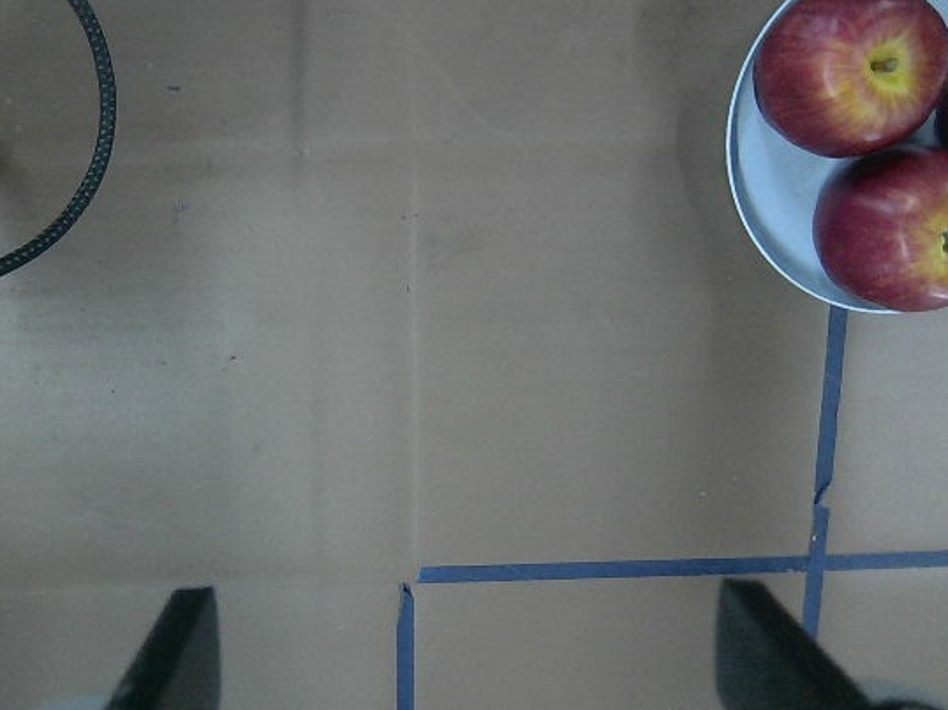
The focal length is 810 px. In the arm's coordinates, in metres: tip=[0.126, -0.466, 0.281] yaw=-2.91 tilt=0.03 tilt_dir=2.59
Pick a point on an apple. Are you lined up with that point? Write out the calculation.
Apple: at (853, 60)
Where the gripper would land: (414, 355)
Gap right in the image ≈ 0.190 m
Gap up in the image ≈ 0.139 m
Image right, in the arm's axes = (cos(yaw), sin(yaw)) = (cos(-2.91), sin(-2.91)) = (-0.973, -0.230)
Image up, in the arm's axes = (-sin(yaw), cos(yaw)) = (0.230, -0.973)
Move = gap right × image right + gap up × image up = 0.190 × (-0.973, -0.230) + 0.139 × (0.230, -0.973) = (-0.153, -0.179) m
Goal = tip + move = (0.126, -0.466) + (-0.153, -0.179) = (-0.027, -0.645) m
Length of the move = √((-0.153)² + (-0.179)²) = 0.235 m
Lined up (within 0.02 m)? 0.235 ≥ 0.02, so no
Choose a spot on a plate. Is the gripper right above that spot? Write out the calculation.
Plate: at (776, 177)
Where the gripper would land: (414, 355)
Gap right in the image ≈ 0.190 m
Gap up in the image ≈ 0.092 m
Image right, in the arm's axes = (cos(yaw), sin(yaw)) = (cos(-2.91), sin(-2.91)) = (-0.973, -0.230)
Image up, in the arm's axes = (-sin(yaw), cos(yaw)) = (0.230, -0.973)
Move = gap right × image right + gap up × image up = 0.190 × (-0.973, -0.230) + 0.092 × (0.230, -0.973) = (-0.164, -0.133) m
Goal = tip + move = (0.126, -0.466) + (-0.164, -0.133) = (-0.038, -0.599) m
Length of the move = √((-0.164)² + (-0.133)²) = 0.211 m
Lined up (within 0.02 m)? 0.211 ≥ 0.02, so no
